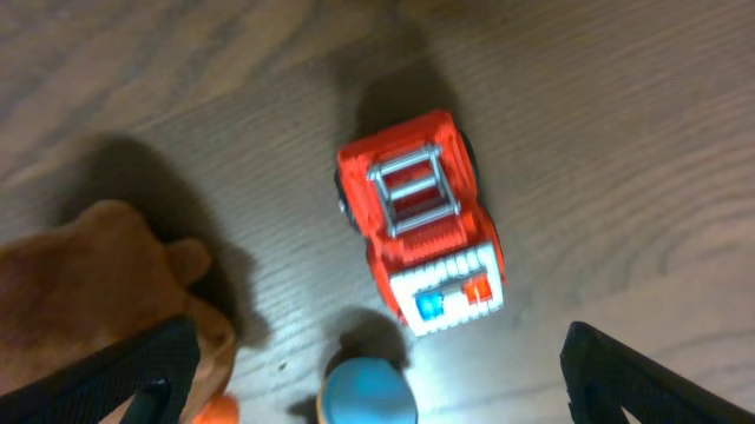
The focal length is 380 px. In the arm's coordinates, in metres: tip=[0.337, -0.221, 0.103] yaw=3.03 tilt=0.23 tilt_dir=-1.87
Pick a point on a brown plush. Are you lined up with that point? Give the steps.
Brown plush: at (96, 293)
Going straight down, the gripper lands at: (367, 261)
Error right in the image ~ -0.109 m
Error up in the image ~ -0.011 m
Image right, in the arm's axes = (cos(yaw), sin(yaw)) = (cos(3.03), sin(3.03)) = (-0.994, 0.111)
Image up, in the arm's axes = (-sin(yaw), cos(yaw)) = (-0.111, -0.994)
Move = error right * image right + error up * image up = -0.109 * (-0.994, 0.111) + (-0.011) * (-0.111, -0.994) = (0.110, -0.001) m
Goal = tip + move = (0.337, -0.221) + (0.110, -0.001) = (0.447, -0.222) m
Distance to move = sqrt(0.110**2 + (-0.001)**2) = 0.110 m
Lined up (within 0.02 m)? 0.110 >= 0.02, so no
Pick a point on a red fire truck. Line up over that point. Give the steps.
Red fire truck: at (421, 218)
Going straight down, the gripper lands at: (367, 261)
Error right in the image ~ 0.020 m
Error up in the image ~ 0.022 m
Image right, in the arm's axes = (cos(yaw), sin(yaw)) = (cos(3.03), sin(3.03)) = (-0.994, 0.111)
Image up, in the arm's axes = (-sin(yaw), cos(yaw)) = (-0.111, -0.994)
Move = error right * image right + error up * image up = 0.020 * (-0.994, 0.111) + 0.022 * (-0.111, -0.994) = (-0.022, -0.020) m
Goal = tip + move = (0.337, -0.221) + (-0.022, -0.020) = (0.315, -0.241) m
Distance to move = sqrt((-0.022)**2 + (-0.020)**2) = 0.030 m
Already lined up (within 0.02 m)? 0.030 >= 0.02, so no
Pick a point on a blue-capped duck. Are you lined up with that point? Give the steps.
Blue-capped duck: at (368, 395)
Going straight down, the gripper lands at: (367, 261)
Error right in the image ~ 0.002 m
Error up in the image ~ -0.076 m
Image right, in the arm's axes = (cos(yaw), sin(yaw)) = (cos(3.03), sin(3.03)) = (-0.994, 0.111)
Image up, in the arm's axes = (-sin(yaw), cos(yaw)) = (-0.111, -0.994)
Move = error right * image right + error up * image up = 0.002 * (-0.994, 0.111) + (-0.076) * (-0.111, -0.994) = (0.006, 0.076) m
Goal = tip + move = (0.337, -0.221) + (0.006, 0.076) = (0.343, -0.145) m
Distance to move = sqrt(0.006**2 + 0.076**2) = 0.076 m
Lined up (within 0.02 m)? 0.076 >= 0.02, so no
